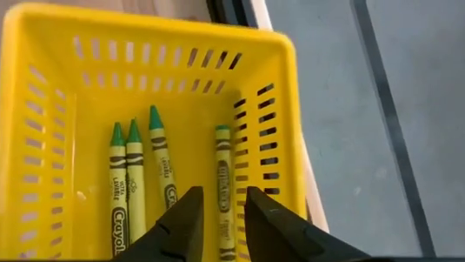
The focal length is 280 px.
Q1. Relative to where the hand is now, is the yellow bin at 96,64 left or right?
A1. left

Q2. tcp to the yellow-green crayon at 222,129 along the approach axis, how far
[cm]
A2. 6.1 cm

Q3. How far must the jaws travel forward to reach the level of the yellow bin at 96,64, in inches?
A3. 1.6 in

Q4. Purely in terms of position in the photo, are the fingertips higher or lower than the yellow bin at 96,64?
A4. lower

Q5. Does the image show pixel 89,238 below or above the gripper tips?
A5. below

